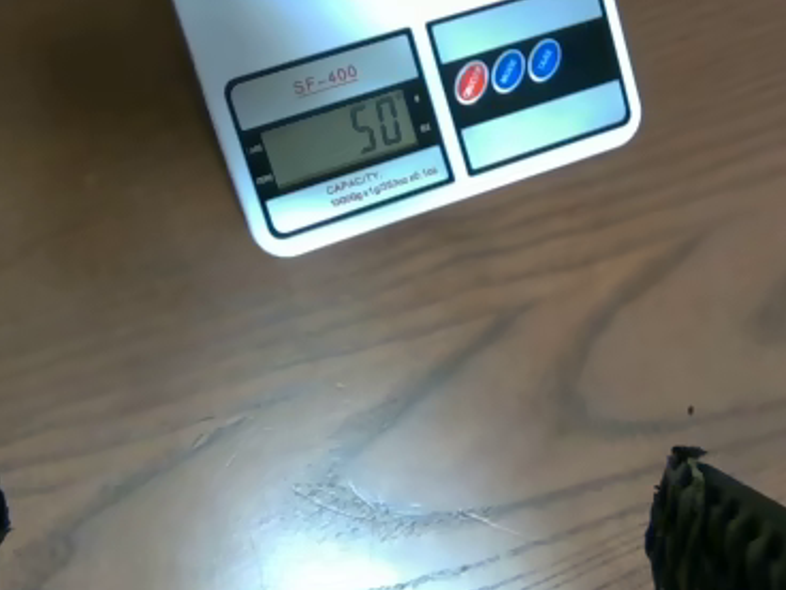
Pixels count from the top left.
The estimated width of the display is 2 cm.
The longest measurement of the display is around 5 cm.
